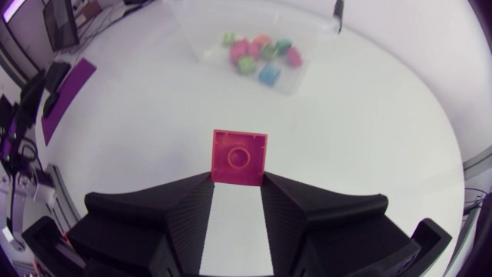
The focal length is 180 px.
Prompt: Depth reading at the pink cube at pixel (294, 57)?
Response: 23.0 cm

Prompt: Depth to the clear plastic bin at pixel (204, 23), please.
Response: 24.4 cm

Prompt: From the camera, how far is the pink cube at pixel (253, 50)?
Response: 26.0 cm

